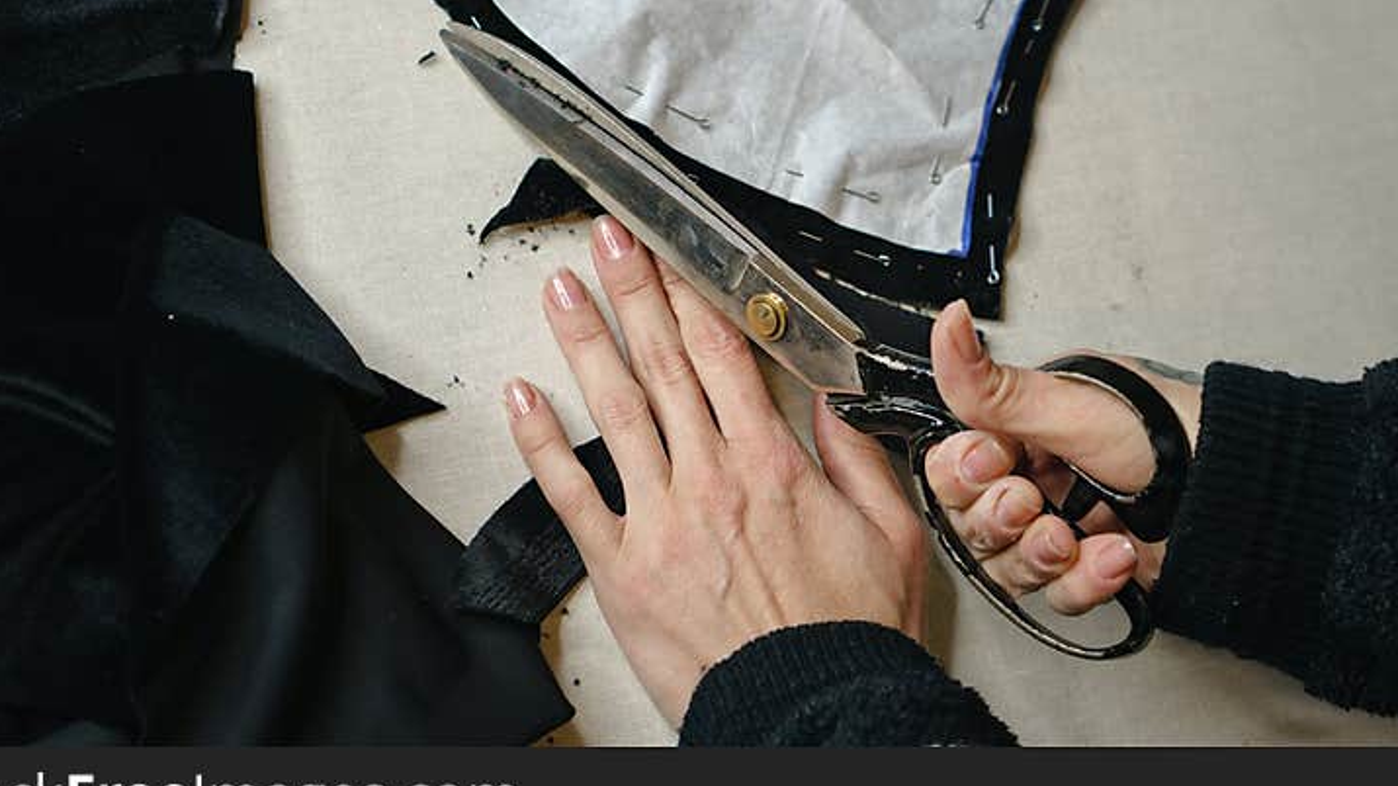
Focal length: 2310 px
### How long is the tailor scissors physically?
~25.7 cm

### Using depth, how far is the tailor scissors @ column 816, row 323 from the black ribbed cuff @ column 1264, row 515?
~13.4 cm

